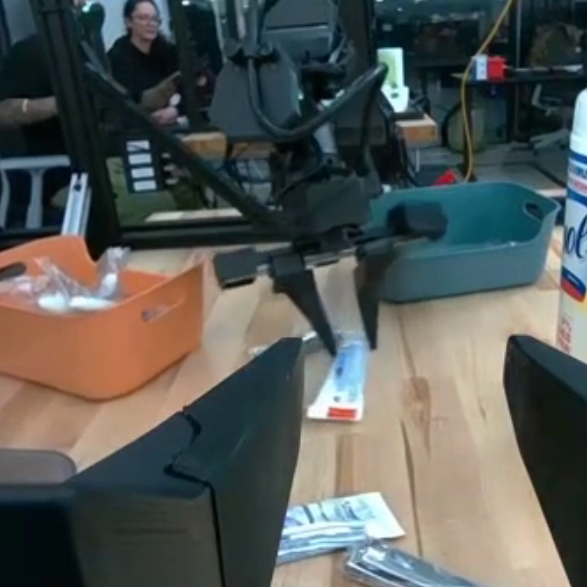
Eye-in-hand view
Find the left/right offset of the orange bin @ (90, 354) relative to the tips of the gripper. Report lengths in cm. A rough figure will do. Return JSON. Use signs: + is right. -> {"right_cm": -21}
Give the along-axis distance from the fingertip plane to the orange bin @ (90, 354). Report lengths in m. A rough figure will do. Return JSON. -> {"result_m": 0.27}
